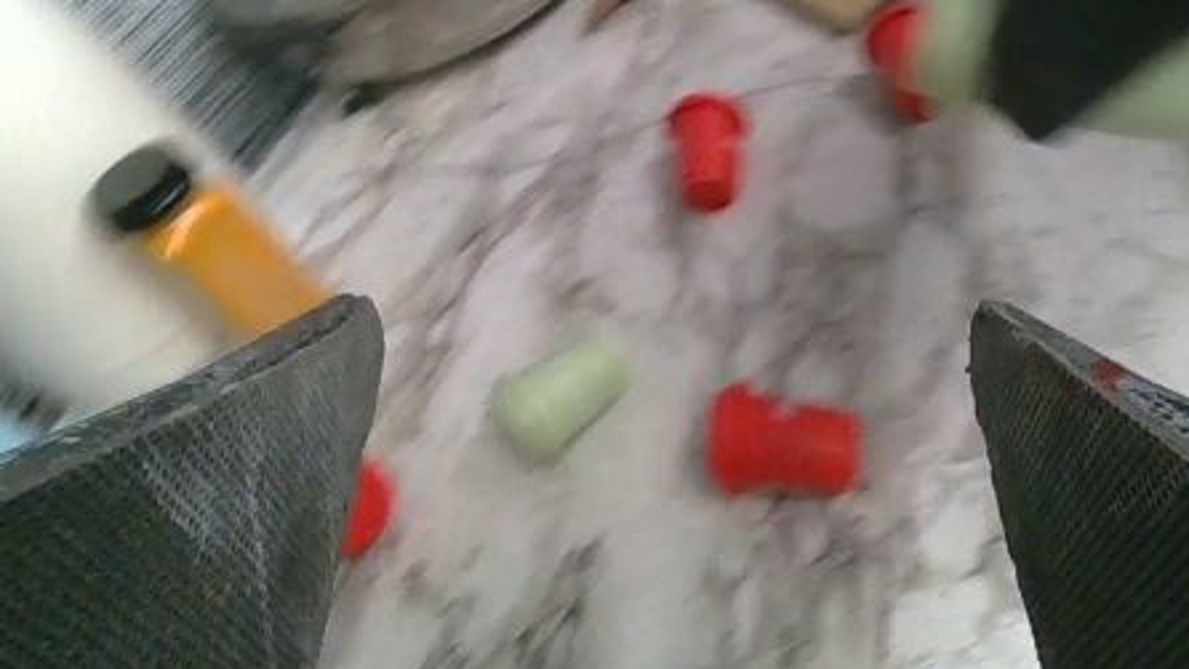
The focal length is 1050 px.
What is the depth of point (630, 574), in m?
0.33
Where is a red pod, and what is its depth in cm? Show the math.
Pixel: (779, 446)
Opposite edges: (707, 439), (859, 439)
Apparent size = 859 − 707 = 152 px
True size ≈ 4.6 cm
Distance = focal length × true size ÷ apparent size = 1050 × 4.6 ÷ 152 = 31.8 cm
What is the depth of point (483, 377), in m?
0.42
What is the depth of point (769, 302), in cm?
39.0
